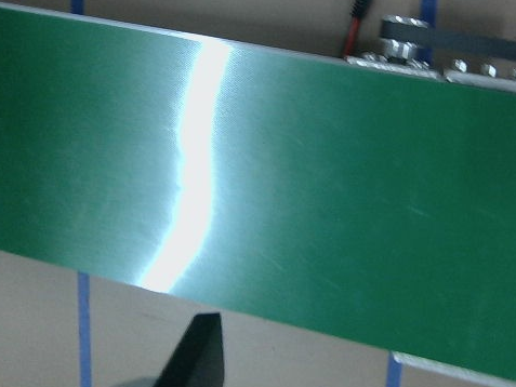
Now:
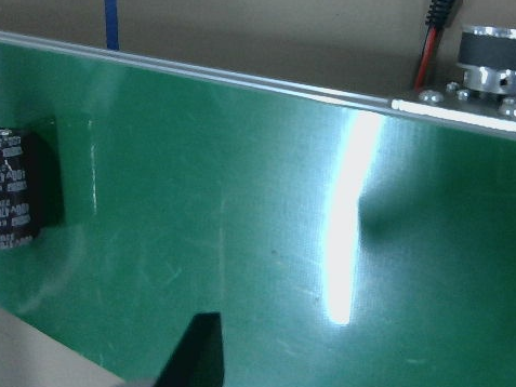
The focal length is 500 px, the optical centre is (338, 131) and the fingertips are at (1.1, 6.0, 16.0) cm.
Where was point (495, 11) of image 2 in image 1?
[395, 8]
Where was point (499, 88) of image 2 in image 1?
[403, 54]
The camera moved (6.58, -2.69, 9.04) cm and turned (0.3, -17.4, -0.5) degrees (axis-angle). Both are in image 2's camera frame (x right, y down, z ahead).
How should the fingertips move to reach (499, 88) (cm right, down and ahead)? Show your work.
Match in image 1: (403, 54)
Lens distortion: small
Without the rotation = (403, 54) rotated by (-0.3, 17.4, 0.5) degrees = (570, 51)
Disparity in x = 570 − 499 = 71 px
Pixels from centre = 570 − 338 = 232 px
Depth = (focal length × move right − pixels from centre × move ahead) ÷ disparity = (500 × 6.58 − 232 × 9.04) ÷ 71 = (3290 − 2097.28) ÷ 71 = 1192.72 ÷ 71 = 16.8 cm
Right of the camera = (x − centre x) × depth ÷ focal length = (499 − 338) × 16.8 ÷ 500 = 5.4 cm
Down from the camera = (y − centre y) × depth ÷ focal length = (88 − 131) × 16.8 ÷ 500 = -1.4 cm
From the fingertips = (right, down, depth) − fingertips = (5.4, -1.4, 16.8) − (1.1, 6.0, 16.0) = (4.3, -7.4, 0.8) cm
Between the fingers? no
